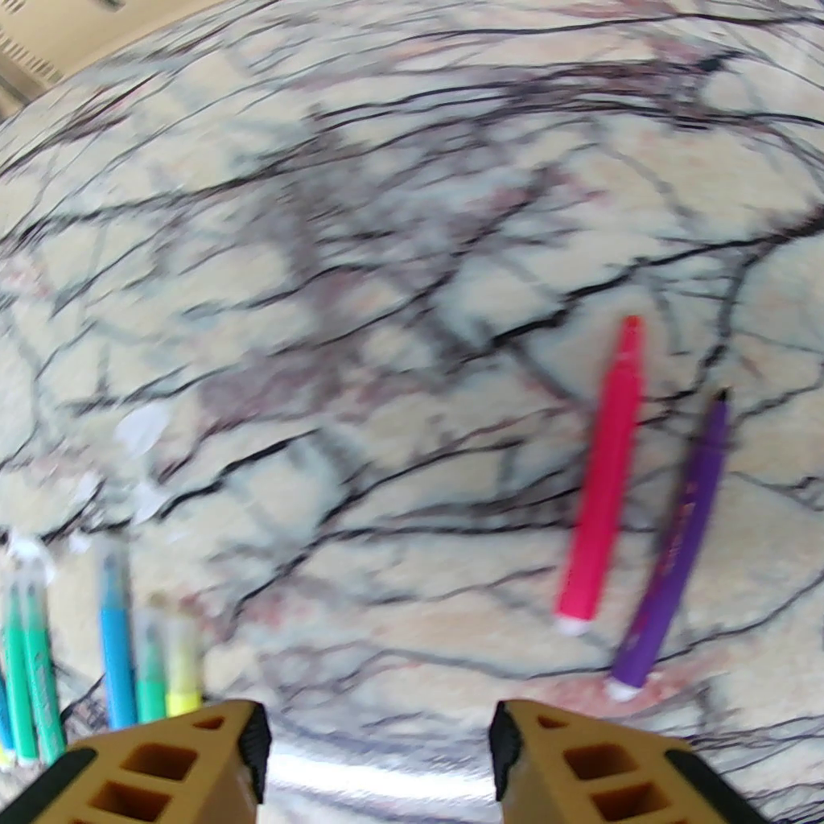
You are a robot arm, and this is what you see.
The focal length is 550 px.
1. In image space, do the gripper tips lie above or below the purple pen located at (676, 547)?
below
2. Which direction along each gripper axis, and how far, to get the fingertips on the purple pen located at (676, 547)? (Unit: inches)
right 4.0 in, down 1.3 in, forward 2.8 in
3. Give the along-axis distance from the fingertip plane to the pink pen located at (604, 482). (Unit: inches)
3.6 in
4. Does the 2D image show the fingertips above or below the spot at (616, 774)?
above
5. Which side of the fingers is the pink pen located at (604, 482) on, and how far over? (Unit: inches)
right 3.0 in
